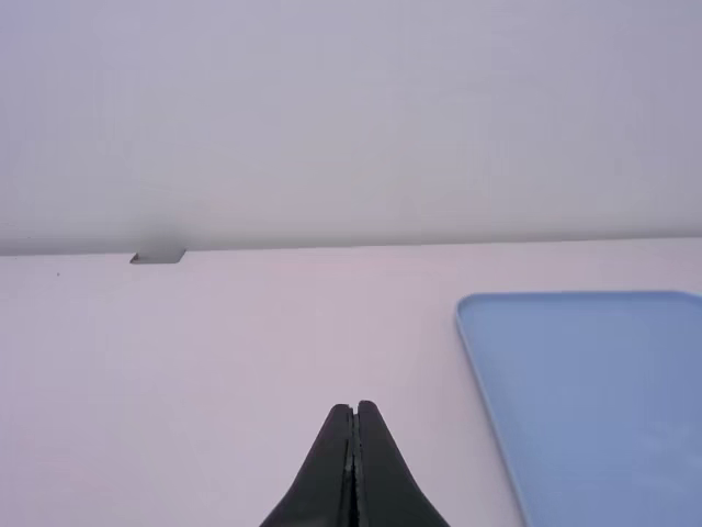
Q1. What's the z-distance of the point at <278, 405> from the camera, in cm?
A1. approximately 34.7 cm

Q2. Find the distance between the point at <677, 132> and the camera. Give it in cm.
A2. approximately 54.8 cm

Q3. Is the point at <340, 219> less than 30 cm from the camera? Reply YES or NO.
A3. NO

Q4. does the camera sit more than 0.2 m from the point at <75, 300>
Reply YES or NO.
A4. YES

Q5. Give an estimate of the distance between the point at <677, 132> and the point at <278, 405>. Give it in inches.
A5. approximately 23.3 in

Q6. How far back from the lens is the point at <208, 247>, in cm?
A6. approximately 60.7 cm

